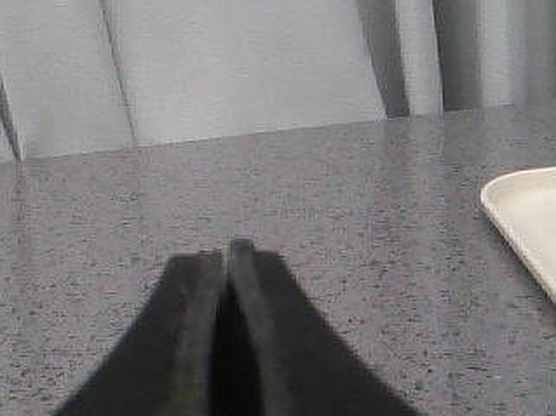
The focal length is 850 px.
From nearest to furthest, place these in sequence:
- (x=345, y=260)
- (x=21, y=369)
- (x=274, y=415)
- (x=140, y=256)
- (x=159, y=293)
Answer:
(x=274, y=415) < (x=159, y=293) < (x=21, y=369) < (x=345, y=260) < (x=140, y=256)

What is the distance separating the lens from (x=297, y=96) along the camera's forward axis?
2.089ft

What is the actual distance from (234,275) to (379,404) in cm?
3.9

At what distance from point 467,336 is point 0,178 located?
0.381 metres

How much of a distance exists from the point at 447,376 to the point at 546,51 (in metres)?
0.423

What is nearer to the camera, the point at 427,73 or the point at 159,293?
the point at 159,293

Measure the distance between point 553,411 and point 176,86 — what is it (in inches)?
16.20

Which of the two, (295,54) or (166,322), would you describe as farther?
(295,54)

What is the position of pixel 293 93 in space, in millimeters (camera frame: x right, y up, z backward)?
(12, 86, -635)

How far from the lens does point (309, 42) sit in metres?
0.620

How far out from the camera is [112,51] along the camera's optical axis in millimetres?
630

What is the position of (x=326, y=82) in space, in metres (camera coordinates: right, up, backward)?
(0.037, 0.093, -0.634)

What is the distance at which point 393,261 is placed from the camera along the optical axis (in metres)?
0.413

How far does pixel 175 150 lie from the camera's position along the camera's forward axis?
24.48 inches

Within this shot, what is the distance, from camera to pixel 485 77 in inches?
26.10

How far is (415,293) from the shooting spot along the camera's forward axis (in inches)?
15.01

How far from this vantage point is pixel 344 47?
2.061 ft

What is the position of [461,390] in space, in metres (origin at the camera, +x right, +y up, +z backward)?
(0.063, -0.063, -0.312)

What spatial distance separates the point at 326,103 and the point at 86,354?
1.093 feet

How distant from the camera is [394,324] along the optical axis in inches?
14.15

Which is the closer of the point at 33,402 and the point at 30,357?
the point at 33,402

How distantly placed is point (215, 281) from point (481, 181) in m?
0.408

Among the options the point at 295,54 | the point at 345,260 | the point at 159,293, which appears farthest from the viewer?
the point at 295,54
